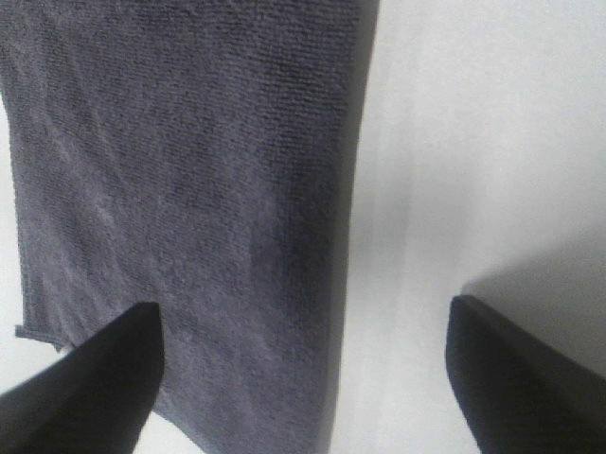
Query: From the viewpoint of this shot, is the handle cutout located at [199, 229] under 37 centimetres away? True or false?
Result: Can't see any handle cutout.
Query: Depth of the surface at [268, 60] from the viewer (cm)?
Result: Approx. 11.9 centimetres.
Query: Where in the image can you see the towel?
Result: [181, 181]
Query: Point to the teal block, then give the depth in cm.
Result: No teal block in view.
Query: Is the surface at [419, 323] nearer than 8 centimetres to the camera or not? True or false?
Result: False.
